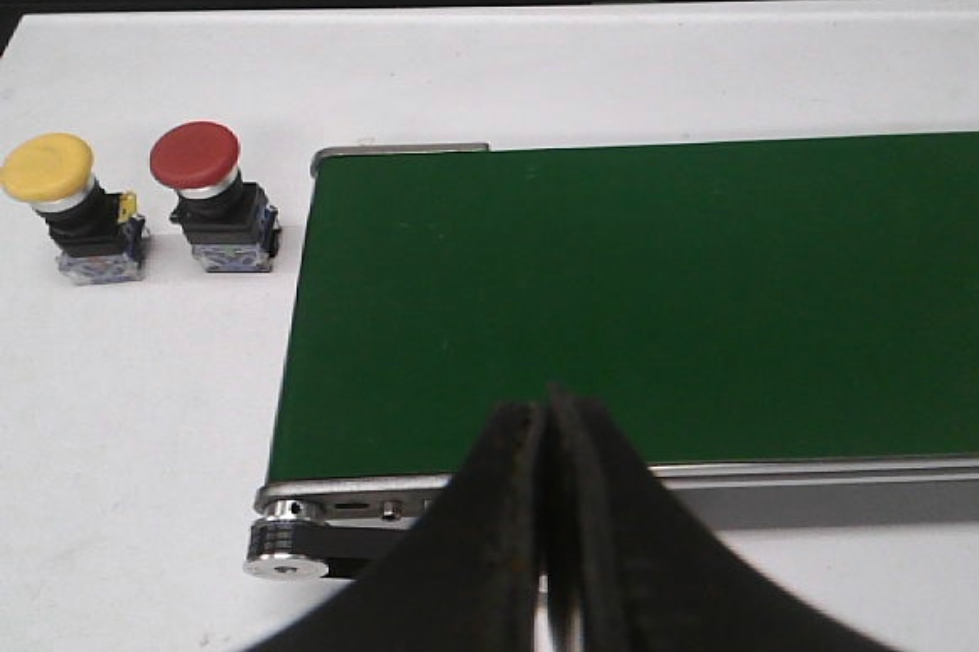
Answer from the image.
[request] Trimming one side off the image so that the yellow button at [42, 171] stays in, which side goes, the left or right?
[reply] right
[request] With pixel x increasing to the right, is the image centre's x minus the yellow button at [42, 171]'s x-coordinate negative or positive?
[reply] positive
